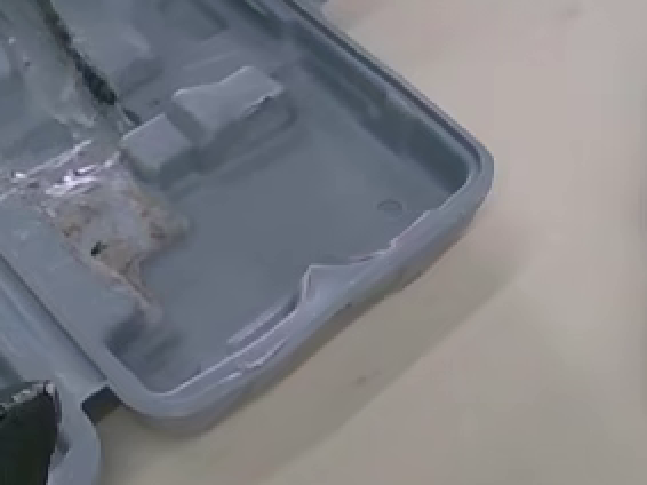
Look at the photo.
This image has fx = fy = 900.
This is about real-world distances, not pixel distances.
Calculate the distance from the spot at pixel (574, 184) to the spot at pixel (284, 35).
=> Approximately 101 mm.
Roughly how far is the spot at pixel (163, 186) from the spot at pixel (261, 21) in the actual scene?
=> The distance is about 71 mm.
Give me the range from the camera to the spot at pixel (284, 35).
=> Looks like 289 mm.
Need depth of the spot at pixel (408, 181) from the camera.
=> Roughly 259 mm.
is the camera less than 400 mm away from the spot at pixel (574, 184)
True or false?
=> true
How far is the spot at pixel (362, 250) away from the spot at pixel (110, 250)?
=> About 69 mm apart.
